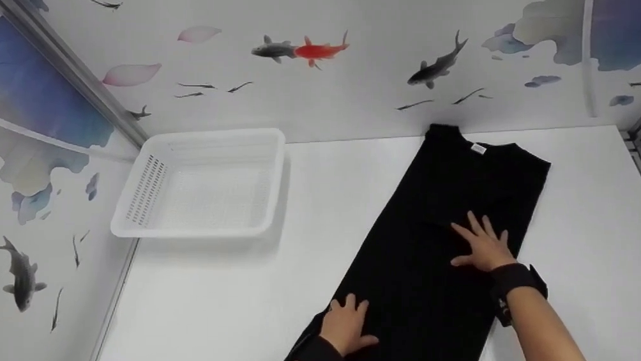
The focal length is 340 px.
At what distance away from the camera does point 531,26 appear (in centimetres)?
59.7

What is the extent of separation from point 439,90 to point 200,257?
64.0 centimetres

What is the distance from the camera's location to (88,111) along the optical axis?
30.41 inches

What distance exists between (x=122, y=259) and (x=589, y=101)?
1123mm

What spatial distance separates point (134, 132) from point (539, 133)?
0.980 meters

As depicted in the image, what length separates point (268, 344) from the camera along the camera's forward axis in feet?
2.035

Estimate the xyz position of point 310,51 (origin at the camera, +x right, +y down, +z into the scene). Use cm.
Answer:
(-1.8, -24.8, 67.4)

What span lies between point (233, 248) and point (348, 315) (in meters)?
0.325

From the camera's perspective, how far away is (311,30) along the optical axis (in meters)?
0.651

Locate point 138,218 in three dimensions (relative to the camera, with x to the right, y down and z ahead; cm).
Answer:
(-40.3, 8.6, 76.8)

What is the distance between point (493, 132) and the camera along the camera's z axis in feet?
2.633

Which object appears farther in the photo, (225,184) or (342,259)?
(225,184)

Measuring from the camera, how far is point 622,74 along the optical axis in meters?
0.662

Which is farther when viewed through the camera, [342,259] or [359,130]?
[359,130]

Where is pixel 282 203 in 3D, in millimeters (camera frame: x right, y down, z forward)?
(-88, 55, 800)

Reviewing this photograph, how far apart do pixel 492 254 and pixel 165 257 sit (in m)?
0.680

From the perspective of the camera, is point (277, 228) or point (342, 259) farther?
point (277, 228)

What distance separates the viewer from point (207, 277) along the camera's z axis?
0.723 m

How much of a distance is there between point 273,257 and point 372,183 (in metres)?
0.277

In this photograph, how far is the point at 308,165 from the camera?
0.846 meters

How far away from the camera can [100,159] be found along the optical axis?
790mm
